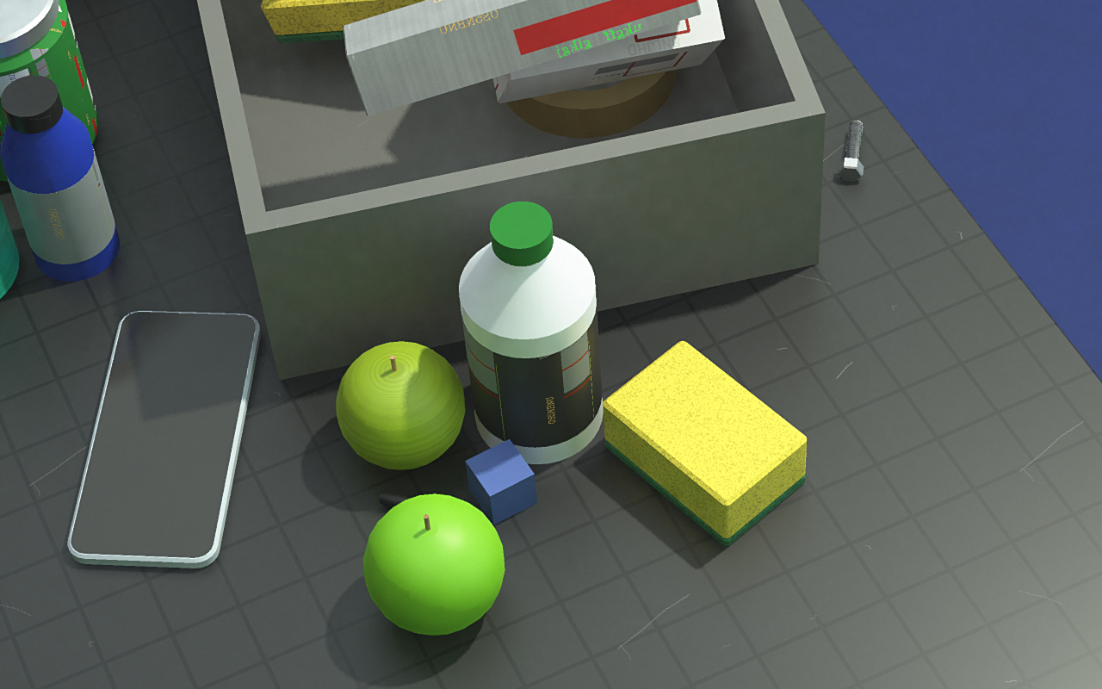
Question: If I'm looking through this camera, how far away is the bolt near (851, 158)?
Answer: About 1.41 m.

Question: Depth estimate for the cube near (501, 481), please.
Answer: About 1.27 m.

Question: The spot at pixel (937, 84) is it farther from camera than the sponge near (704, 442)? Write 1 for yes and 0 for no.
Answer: 1

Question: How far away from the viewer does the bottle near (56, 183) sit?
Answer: About 1.34 m.

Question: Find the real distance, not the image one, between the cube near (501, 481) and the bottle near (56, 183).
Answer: About 0.29 m.

